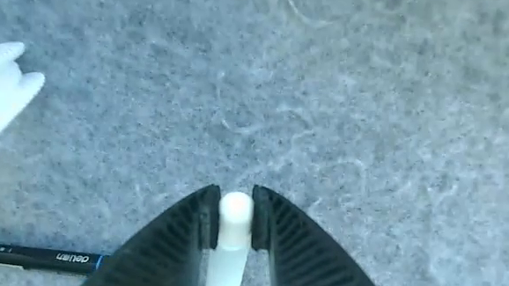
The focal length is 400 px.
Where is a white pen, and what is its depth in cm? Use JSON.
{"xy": [221, 271], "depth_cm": 13.6}
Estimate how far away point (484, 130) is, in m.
0.169
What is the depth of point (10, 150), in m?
0.185
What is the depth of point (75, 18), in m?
0.172
